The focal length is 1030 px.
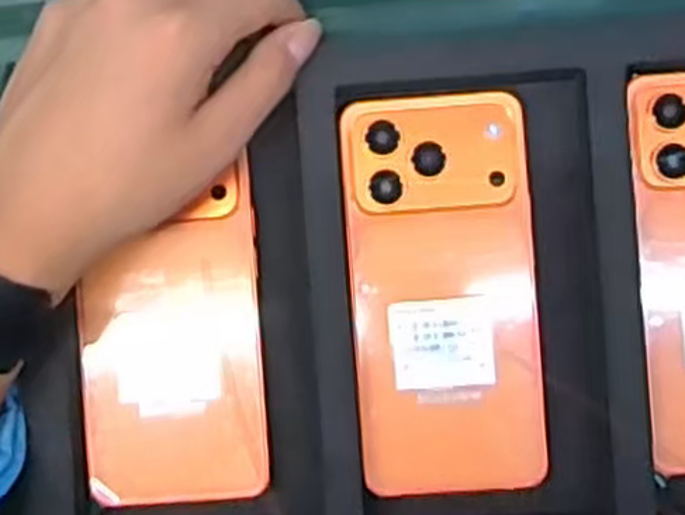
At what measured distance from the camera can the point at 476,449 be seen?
42.1 centimetres

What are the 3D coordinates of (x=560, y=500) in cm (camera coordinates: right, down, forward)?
(8.8, 9.8, 41.7)

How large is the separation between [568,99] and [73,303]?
0.721 feet

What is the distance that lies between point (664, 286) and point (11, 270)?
25.6 cm

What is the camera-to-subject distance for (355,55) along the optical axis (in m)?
0.427

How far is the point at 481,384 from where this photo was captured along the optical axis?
0.423 m

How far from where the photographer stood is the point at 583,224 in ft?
1.366

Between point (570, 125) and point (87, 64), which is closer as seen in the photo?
point (87, 64)

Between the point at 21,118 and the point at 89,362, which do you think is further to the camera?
the point at 89,362

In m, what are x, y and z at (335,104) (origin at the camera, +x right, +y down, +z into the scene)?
(-0.003, -0.062, 0.421)

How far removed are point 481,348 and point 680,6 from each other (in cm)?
16.8

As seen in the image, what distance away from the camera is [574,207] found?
41.8 centimetres

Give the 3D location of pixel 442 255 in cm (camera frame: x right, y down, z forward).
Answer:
(4.1, -0.1, 42.6)

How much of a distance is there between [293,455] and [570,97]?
185 millimetres

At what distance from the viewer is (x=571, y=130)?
419mm

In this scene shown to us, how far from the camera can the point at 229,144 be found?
395 mm

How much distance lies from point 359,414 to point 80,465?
117 millimetres

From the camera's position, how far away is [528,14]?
43.8 cm

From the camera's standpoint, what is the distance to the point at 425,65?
16.87 inches

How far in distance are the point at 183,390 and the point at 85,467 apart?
0.052m
